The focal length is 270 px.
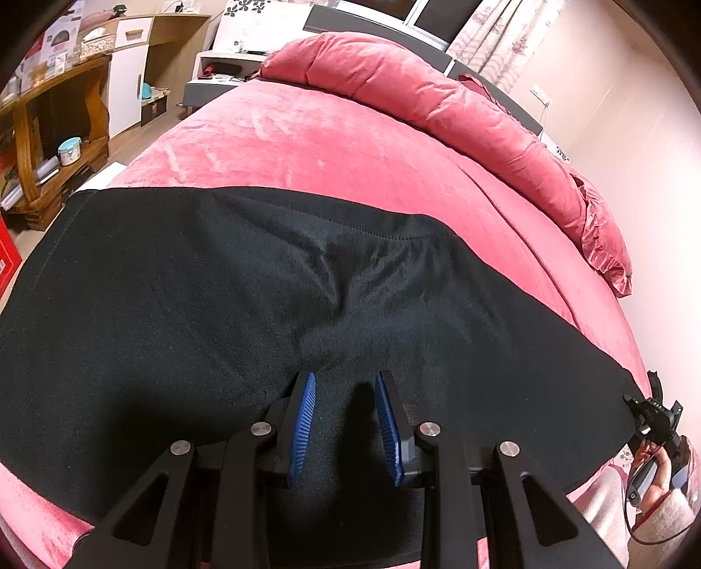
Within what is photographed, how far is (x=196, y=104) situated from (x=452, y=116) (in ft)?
4.79

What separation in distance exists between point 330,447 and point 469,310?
0.14 m

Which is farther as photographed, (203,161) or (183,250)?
(203,161)

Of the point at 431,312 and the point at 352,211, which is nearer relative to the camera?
the point at 431,312

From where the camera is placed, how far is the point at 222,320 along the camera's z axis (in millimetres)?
121

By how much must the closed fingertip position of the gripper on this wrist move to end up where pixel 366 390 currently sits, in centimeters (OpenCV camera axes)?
(1.1, 0.9, 0.2)

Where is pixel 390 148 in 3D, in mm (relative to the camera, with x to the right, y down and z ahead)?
(76, -255, 382)

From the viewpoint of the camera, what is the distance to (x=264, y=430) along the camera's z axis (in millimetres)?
76

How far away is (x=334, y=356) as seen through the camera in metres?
0.14

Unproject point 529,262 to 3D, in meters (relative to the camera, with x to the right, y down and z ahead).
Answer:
(0.299, -0.067, 0.353)

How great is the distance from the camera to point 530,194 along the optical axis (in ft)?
2.14

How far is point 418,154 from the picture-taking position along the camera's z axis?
0.42 metres

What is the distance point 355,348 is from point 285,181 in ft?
0.59

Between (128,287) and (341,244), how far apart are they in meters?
0.13

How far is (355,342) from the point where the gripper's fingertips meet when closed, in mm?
20

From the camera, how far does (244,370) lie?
0.11 meters

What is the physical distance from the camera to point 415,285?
0.588 ft

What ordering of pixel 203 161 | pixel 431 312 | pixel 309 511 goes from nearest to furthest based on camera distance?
1. pixel 309 511
2. pixel 431 312
3. pixel 203 161

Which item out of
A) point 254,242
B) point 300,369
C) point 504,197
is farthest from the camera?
point 504,197

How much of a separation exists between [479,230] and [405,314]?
244mm

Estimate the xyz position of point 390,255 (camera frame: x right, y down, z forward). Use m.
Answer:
(0.032, -0.034, 0.183)

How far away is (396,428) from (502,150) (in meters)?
0.80

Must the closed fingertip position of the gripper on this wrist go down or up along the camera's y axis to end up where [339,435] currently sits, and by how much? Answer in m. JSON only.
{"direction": "down", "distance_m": 0.027}

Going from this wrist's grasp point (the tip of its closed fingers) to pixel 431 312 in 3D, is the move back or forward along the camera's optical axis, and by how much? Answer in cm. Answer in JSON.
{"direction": "forward", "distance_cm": 4.3}

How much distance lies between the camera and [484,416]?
0.15 meters

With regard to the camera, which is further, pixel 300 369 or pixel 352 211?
pixel 352 211

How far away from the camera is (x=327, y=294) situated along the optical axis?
0.15 meters
